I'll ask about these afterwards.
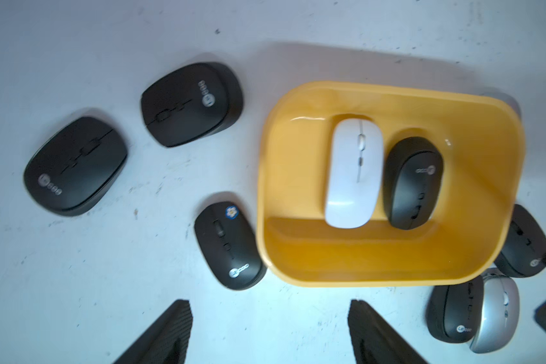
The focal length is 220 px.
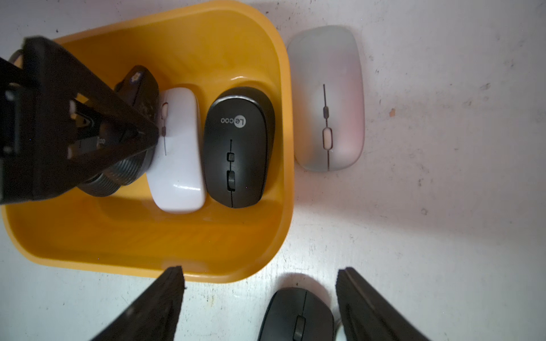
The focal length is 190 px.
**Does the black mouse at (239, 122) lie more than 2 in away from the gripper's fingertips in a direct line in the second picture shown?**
Yes.

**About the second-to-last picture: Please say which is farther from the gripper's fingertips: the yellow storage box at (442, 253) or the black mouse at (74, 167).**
The yellow storage box.

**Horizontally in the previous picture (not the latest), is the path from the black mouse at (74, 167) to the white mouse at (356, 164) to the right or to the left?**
Right.

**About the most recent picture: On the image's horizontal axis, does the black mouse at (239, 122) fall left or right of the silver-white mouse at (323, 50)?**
Left.

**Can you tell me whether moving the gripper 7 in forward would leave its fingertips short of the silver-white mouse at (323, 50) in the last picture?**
No.

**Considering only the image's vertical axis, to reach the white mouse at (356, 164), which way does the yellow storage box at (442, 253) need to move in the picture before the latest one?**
Up.

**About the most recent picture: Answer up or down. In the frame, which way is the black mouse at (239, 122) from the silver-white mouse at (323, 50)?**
Down.

